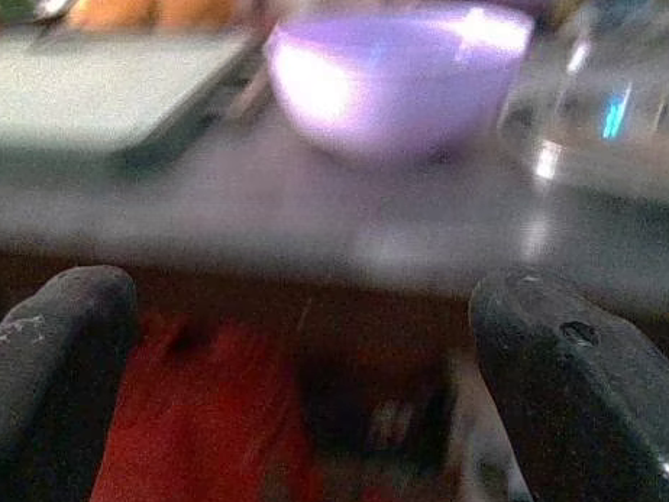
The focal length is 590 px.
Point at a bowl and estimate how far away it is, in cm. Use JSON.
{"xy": [378, 86], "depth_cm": 27.5}
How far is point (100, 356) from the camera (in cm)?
8.1
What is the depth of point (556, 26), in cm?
59.1
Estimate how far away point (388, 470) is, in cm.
96.6
